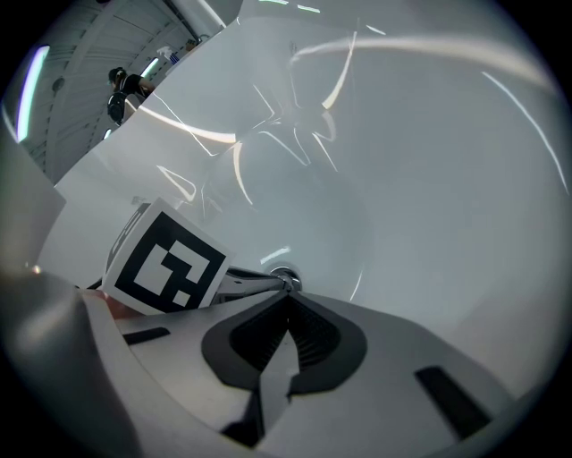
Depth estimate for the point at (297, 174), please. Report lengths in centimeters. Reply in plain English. Measured from the camera, the point at (297, 174) is 26.6 cm away.
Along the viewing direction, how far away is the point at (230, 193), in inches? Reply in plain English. The camera is separated from the point at (230, 193) by 14.5 in.
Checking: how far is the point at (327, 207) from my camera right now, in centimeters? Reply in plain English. The camera sees the point at (327, 207) at a depth of 20.6 cm.
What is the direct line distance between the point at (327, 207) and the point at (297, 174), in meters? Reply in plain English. The distance of the point at (327, 207) from the point at (297, 174) is about 0.106 m.
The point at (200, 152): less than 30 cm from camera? No
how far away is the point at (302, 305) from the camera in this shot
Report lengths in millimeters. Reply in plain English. Measured from the camera, the point at (302, 305) is 79 mm away.
